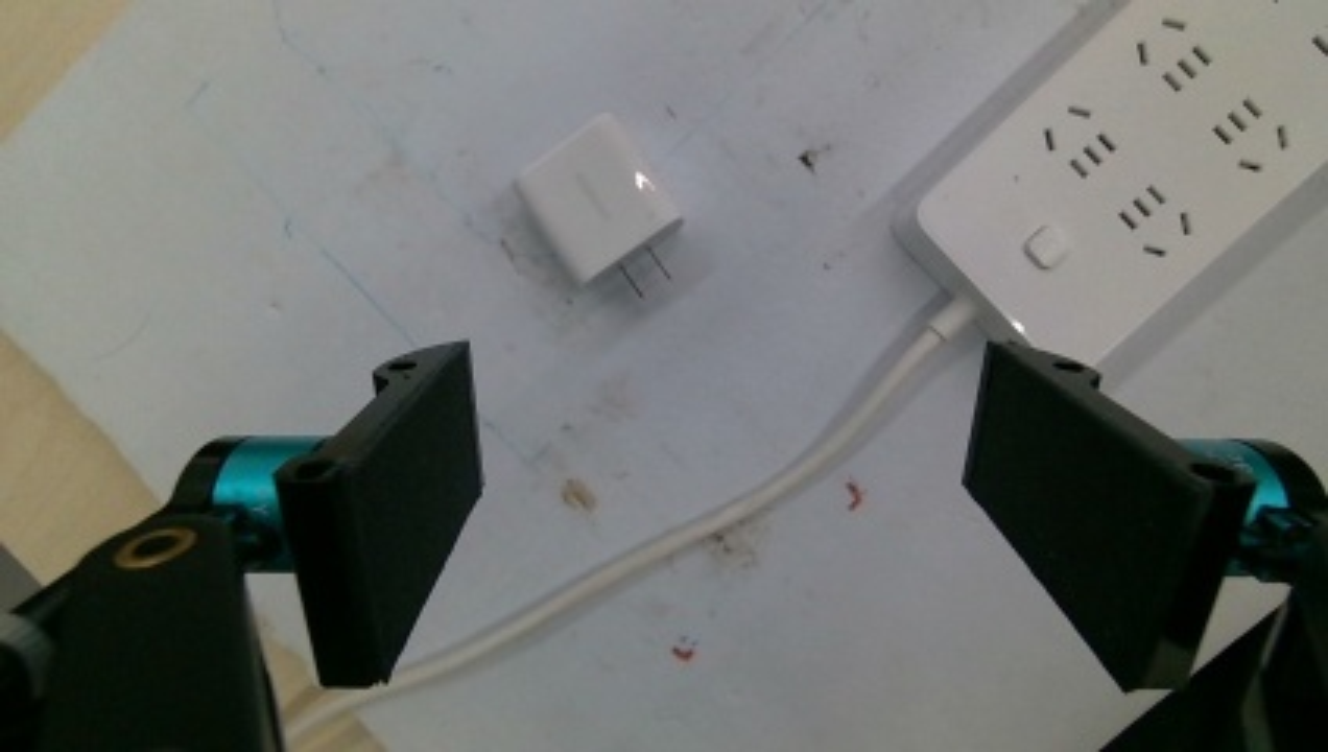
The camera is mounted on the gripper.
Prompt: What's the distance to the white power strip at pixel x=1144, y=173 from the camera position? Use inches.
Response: 9.2

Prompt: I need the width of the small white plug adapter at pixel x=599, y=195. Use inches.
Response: 1.8

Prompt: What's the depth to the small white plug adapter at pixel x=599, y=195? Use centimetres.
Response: 25.3

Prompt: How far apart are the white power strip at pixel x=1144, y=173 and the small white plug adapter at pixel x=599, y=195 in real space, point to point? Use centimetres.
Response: 19.2

